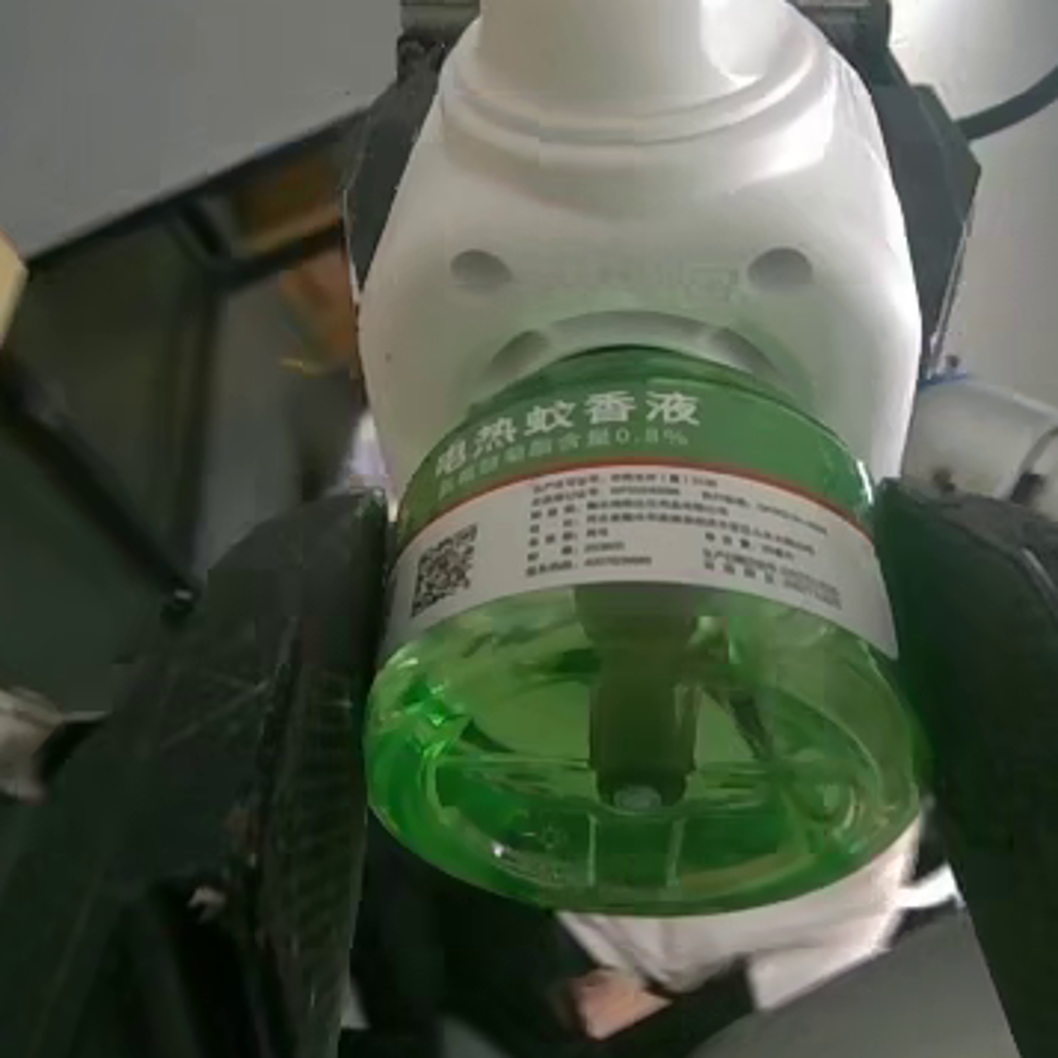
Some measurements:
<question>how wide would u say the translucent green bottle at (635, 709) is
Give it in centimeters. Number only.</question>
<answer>3.4</answer>
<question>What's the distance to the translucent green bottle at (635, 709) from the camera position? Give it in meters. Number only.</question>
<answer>0.078</answer>
